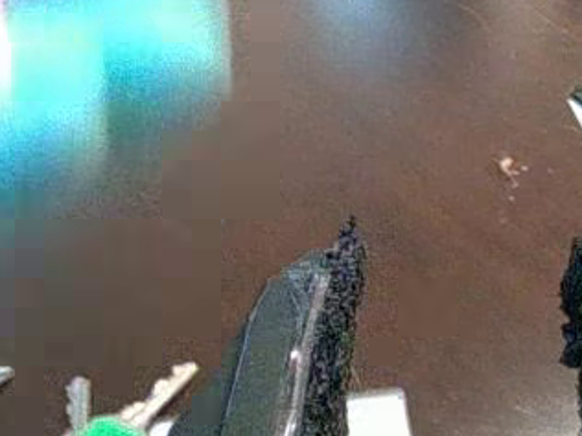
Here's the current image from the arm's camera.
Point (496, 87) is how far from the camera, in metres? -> 0.402 metres.
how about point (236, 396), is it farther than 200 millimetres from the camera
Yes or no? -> No.
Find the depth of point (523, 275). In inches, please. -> 11.3 inches.
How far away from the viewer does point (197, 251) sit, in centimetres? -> 31.6 centimetres.
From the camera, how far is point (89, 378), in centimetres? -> 26.4 centimetres.
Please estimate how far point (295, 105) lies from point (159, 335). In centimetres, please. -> 17.2 centimetres.
